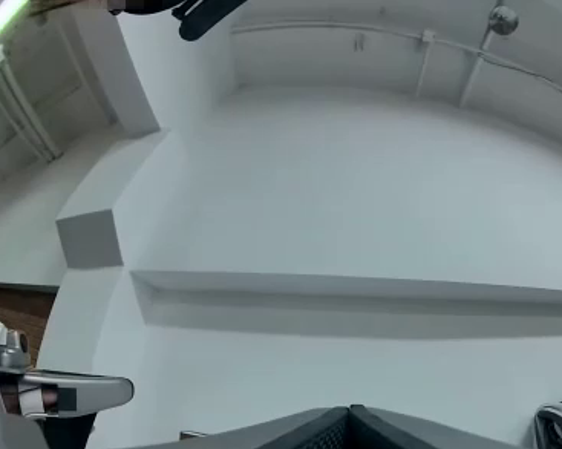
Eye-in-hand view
- Need depth of point (444, 222) from the camera.
(1) 6553 mm
(2) 1485 mm
(3) 3119 mm
(4) 707 mm
- 4
- please estimate depth for point (391, 417)
(1) 65 mm
(2) 39 mm
- 1
- From this vantage point, how far off is point (486, 393)?
(1) 228 mm
(2) 746 mm
(3) 413 mm
(4) 1349 mm
- 3
- Is it more than 2800 mm from the camera to point (526, 124)?
(1) Yes
(2) No
- 2
- From the viewpoint of this shot, is point (284, 169) under 700 mm away?
(1) Yes
(2) No
- 2
- By how much does the camera's distance to point (469, 172) exceed its distance to point (556, 368)?
(1) 536 mm
(2) 284 mm
(3) 1010 mm
(4) 1903 mm
- 1
